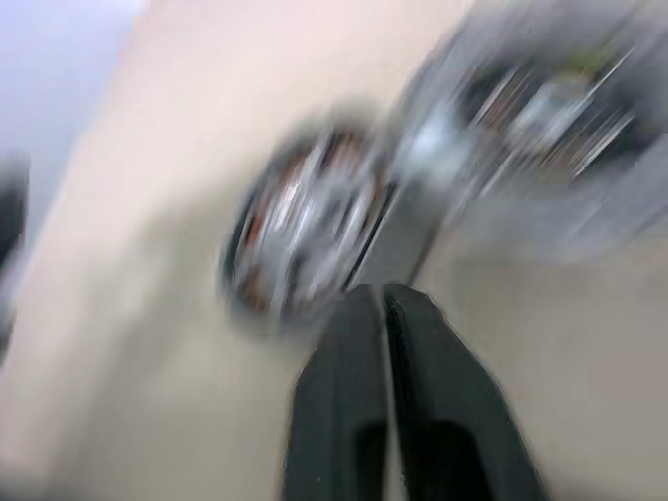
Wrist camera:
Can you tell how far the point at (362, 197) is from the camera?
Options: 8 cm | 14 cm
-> 14 cm
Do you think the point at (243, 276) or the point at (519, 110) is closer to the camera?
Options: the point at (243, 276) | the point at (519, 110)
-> the point at (519, 110)
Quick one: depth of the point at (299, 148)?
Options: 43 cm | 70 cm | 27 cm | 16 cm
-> 16 cm
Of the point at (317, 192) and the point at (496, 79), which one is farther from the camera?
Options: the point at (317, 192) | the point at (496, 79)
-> the point at (317, 192)
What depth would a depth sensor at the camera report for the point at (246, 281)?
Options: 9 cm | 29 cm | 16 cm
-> 16 cm
